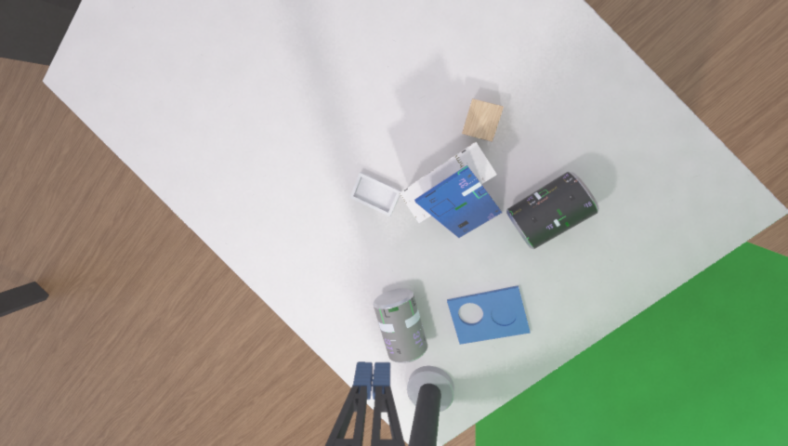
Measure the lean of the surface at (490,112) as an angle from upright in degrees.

about 90 deg

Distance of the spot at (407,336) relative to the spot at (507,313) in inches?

about 7.1 inches

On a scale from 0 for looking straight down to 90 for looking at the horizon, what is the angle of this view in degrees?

about 18 deg

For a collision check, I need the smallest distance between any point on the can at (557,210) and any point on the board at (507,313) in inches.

about 3.3 inches

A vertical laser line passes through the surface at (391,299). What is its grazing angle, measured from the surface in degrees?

about 1 deg

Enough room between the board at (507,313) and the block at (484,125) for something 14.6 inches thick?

no

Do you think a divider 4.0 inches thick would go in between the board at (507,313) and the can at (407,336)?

no

